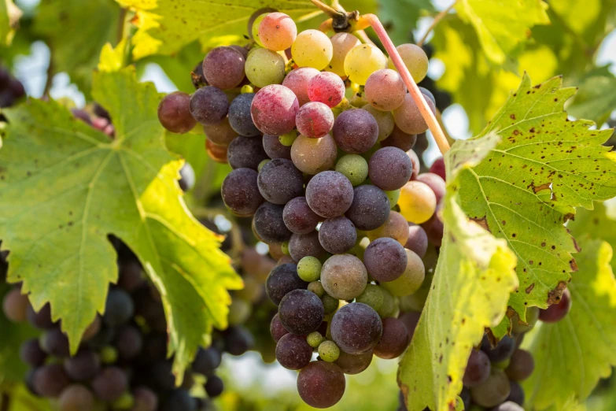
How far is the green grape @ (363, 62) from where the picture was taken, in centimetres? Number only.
33.1

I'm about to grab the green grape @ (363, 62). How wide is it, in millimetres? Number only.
14

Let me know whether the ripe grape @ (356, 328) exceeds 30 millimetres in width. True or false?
False

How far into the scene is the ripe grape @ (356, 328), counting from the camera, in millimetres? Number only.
303

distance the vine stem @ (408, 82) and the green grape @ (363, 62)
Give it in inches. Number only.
0.7

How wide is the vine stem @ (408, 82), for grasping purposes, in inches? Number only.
0.1

